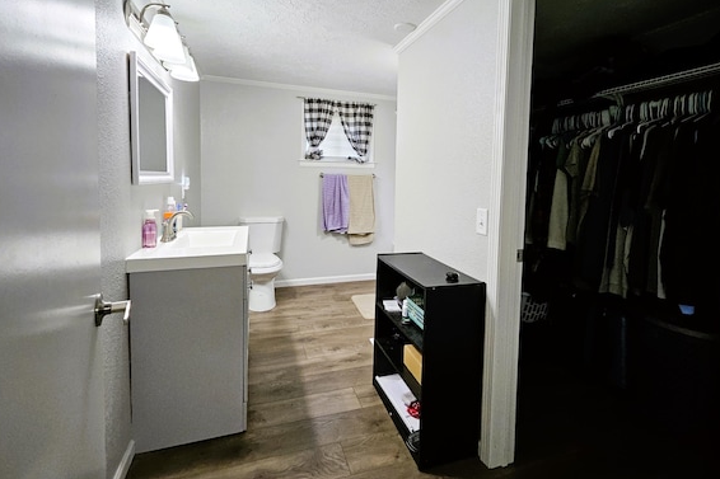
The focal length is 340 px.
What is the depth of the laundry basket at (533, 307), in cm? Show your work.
Endpoints: (526, 292), (526, 323)
True size: about 23.0 cm
Size in pixels = 323 - 292 = 31 px
Distance from the camera = focal length * true size / size in pixels = 340 * 23.0 / 31 = 252.3 cm
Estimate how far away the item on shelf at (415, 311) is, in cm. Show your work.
Endpoints: (416, 296), (421, 330)
True size: about 16.8 cm
Size in pixels = sqrt((421 - 416)^2 + (330 - 296)^2) = 34 px
Distance from the camera = focal length * true size / size in pixels = 340 * 16.8 / 34 = 168.0 cm
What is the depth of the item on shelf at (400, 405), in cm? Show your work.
Endpoints: (381, 376), (418, 430)
True size: about 35.0 cm
Size in pixels = sqrt((418 - 381)^2 + (430 - 376)^2) = 65 px
Distance from the camera = focal length * true size / size in pixels = 340 * 35.0 / 65 = 183.1 cm
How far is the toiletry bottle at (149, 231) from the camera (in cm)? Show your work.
Endpoints: (150, 209), (150, 248)
True size: about 19.3 cm
Size in pixels = 248 - 209 = 39 px
Distance from the camera = focal length * true size / size in pixels = 340 * 19.3 / 39 = 168.3 cm
